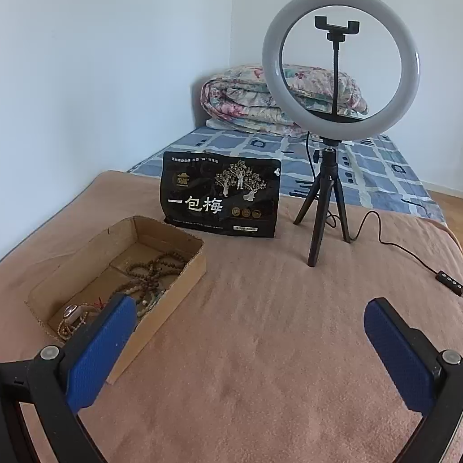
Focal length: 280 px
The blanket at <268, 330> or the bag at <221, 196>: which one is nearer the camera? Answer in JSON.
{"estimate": "blanket"}
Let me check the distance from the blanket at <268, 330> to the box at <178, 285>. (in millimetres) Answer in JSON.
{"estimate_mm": 138}
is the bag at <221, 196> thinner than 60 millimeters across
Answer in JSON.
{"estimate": false}
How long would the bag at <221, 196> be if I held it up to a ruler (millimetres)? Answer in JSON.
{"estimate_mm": 236}
